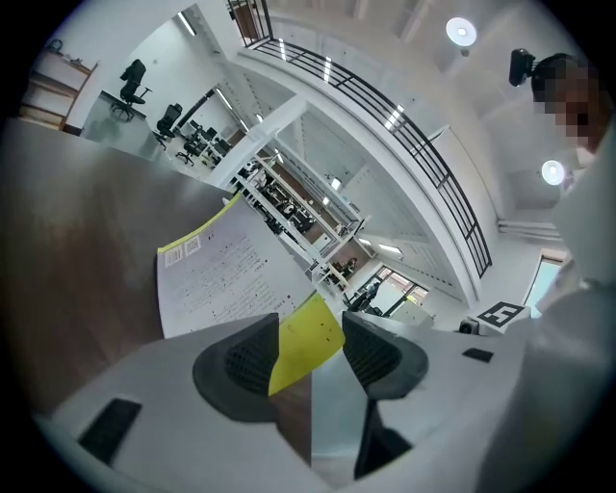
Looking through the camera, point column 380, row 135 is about 1.78 metres away.
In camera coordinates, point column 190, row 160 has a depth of 3.40 metres.
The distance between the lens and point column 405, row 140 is 1.99 metres.
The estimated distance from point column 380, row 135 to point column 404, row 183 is 0.83 metres.
